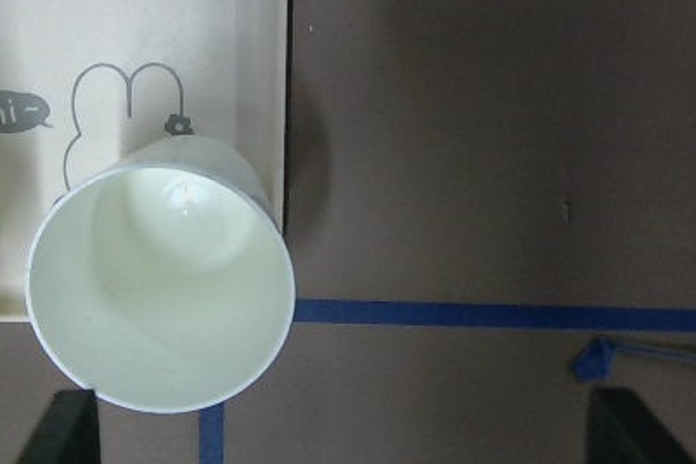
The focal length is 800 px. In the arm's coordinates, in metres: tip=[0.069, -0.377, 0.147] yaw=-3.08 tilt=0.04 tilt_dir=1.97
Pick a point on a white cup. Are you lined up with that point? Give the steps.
White cup: pixel (165, 290)
Where the gripper would land: (316, 203)
Gap right in the picture ≈ -0.058 m
Gap up in the picture ≈ -0.025 m
Picture right, in the arm's axes = (cos(yaw), sin(yaw)) = (cos(-3.08), sin(-3.08)) = (-0.998, -0.062)
Picture up, in the arm's axes = (-sin(yaw), cos(yaw)) = (0.062, -0.998)
Move = gap right × picture right + gap up × picture up = -0.058 × (-0.998, -0.062) + (-0.025) × (0.062, -0.998) = (0.056, 0.029) m
New position = tip + move = (0.069, -0.377) + (0.056, 0.029) = (0.125, -0.348) m
Distance to move = √(0.056² + 0.029²) = 0.063 m
Lined up (within 0.02 m)? 0.063 ≥ 0.02, so no
